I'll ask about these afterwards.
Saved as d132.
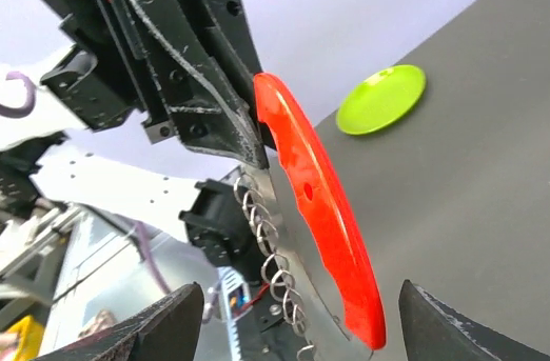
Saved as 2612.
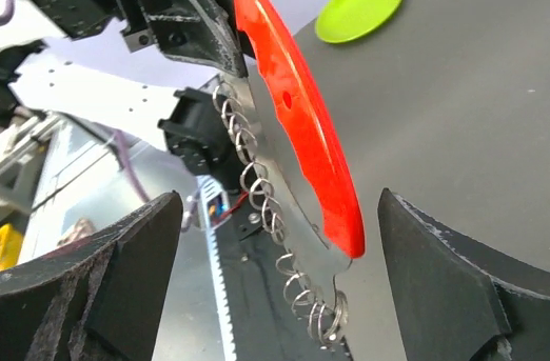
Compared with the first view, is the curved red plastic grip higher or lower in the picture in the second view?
higher

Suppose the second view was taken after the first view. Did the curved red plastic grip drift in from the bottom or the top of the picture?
the bottom

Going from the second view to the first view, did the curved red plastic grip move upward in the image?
no

